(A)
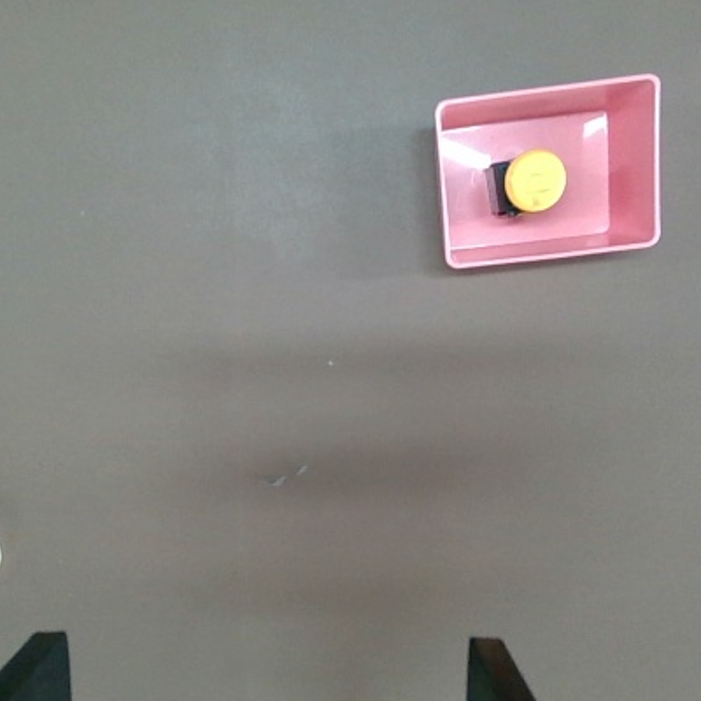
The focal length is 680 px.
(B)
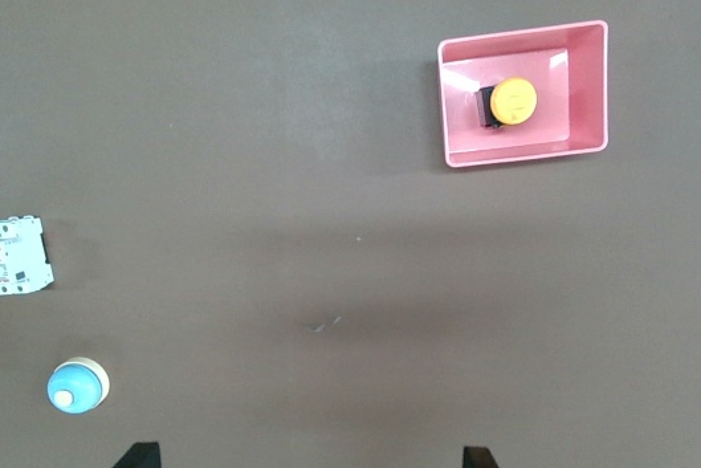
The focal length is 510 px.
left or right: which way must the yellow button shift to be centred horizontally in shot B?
Left.
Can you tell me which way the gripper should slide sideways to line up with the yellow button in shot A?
Right.
